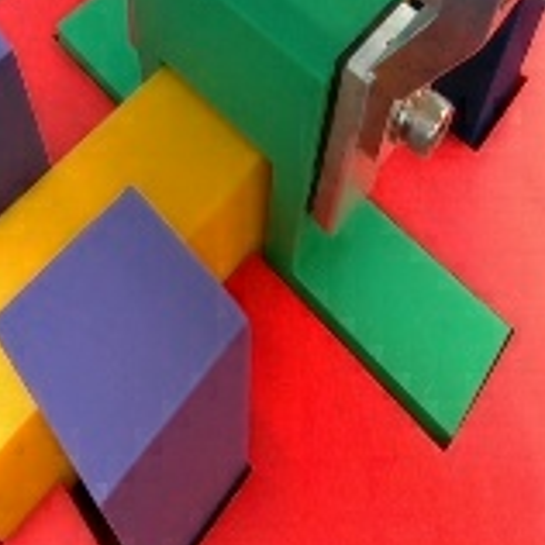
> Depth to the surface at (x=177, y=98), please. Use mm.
141 millimeters
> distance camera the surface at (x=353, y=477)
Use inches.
5.2 inches
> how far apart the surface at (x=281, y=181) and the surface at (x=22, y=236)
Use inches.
2.5 inches
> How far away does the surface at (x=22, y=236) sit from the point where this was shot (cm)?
12.2 centimeters
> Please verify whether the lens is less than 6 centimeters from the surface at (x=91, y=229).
no
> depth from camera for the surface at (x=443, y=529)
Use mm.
129 millimeters
